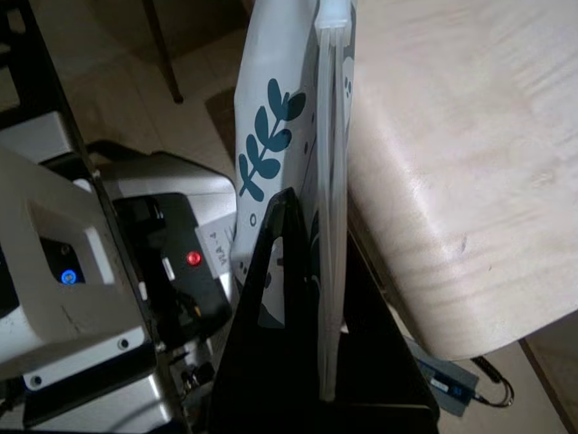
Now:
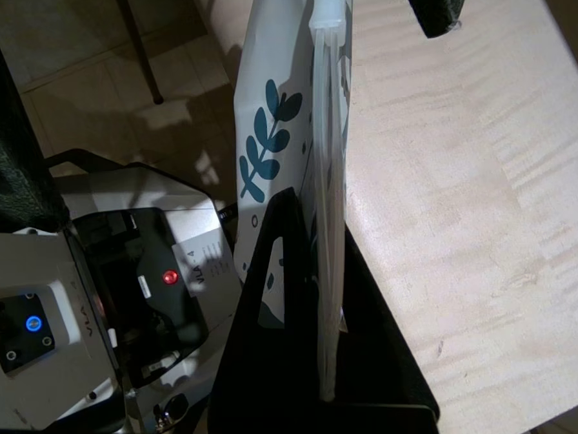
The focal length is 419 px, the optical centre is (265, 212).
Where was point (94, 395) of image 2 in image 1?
[126, 343]
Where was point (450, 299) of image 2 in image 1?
[470, 198]
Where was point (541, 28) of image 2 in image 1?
out of view
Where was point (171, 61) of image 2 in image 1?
[190, 63]
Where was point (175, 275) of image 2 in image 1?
[198, 256]
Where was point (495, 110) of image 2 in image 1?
[504, 26]
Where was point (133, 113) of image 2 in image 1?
[153, 112]
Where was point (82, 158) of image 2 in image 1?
[107, 149]
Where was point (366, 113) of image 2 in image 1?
[382, 32]
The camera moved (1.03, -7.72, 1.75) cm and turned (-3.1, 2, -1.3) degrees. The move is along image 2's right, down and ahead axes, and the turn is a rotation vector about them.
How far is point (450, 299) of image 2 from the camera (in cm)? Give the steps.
Same point in image 1: (470, 198)
Lens distortion: small
With the camera's turn undone = (470, 198) rotated by (3.1, -2, 1.3) degrees = (453, 180)
Disparity in y = 180 - 299 = -119 px
Pixels from centre = 180 - 212 = -32 px
Depth = (focal length * move down - pixels from centre * move ahead) / disparity = (419 * (-7.72) - (-32) * 1.75) / (-119) = (-3234.68 - (-56)) / (-119) = -3178.68 / (-119) = 26.7 cm
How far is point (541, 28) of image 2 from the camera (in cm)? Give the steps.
Same point in image 1: out of view, so can't triangulate
Depth by eye ~ 28.7 cm
